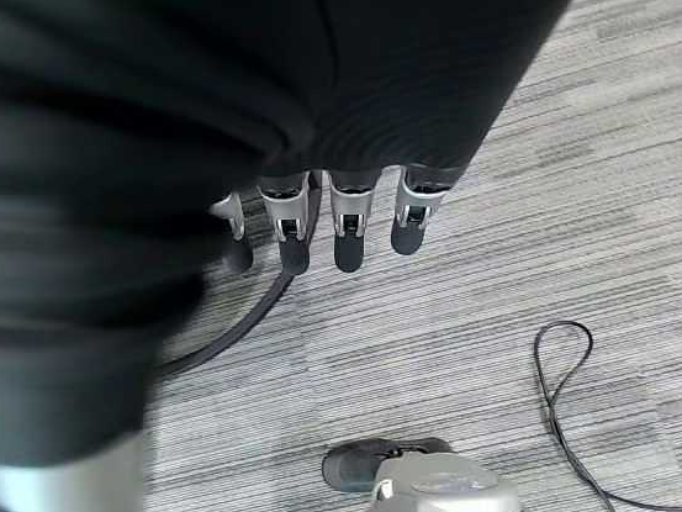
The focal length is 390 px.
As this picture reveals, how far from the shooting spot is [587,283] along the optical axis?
614 mm

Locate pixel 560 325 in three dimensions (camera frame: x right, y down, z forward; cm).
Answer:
(33.1, 10.5, 60.5)

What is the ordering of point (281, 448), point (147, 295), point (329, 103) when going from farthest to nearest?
point (281, 448)
point (329, 103)
point (147, 295)

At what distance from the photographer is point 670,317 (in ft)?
1.959

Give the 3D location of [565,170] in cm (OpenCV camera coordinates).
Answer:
(36.0, -13.6, 65.4)

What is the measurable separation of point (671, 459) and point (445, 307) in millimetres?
373

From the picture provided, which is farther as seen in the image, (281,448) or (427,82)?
(281,448)

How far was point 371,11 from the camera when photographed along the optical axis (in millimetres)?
59

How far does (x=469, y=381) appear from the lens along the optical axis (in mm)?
591

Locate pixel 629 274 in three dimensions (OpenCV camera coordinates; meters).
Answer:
(0.436, 0.029, 0.613)

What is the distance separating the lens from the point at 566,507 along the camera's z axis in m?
0.557

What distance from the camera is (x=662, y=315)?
59.9 cm

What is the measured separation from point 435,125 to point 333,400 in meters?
0.560

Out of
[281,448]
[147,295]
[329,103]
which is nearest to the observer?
[147,295]

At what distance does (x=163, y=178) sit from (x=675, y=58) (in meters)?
0.910

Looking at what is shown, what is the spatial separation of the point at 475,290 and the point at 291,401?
336mm

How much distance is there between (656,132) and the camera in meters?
0.656

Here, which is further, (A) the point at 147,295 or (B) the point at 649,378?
(B) the point at 649,378

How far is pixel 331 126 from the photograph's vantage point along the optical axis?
0.085 m

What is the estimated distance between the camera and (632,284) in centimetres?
61.0

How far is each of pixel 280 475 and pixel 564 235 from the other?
57.3cm

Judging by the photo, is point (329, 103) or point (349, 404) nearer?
point (329, 103)
